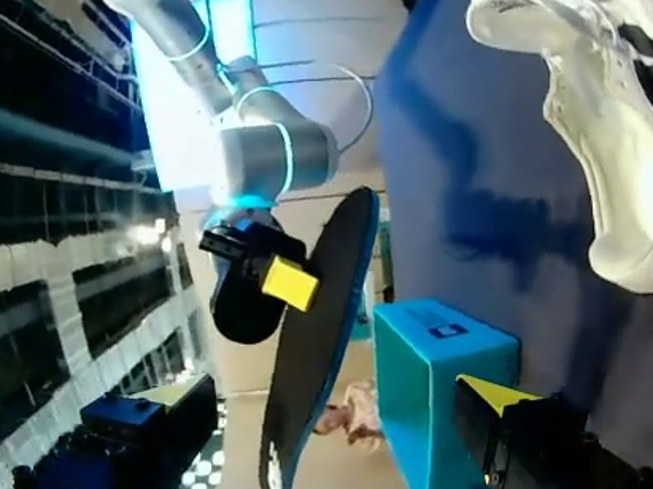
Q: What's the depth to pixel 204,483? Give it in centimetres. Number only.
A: 376.3
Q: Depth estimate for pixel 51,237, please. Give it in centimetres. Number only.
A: 329.9
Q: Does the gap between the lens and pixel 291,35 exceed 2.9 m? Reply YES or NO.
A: NO
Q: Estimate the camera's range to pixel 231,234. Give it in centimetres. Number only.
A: 27.6
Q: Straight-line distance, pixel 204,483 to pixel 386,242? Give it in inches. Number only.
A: 175.2
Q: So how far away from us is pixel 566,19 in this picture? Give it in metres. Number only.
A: 0.106
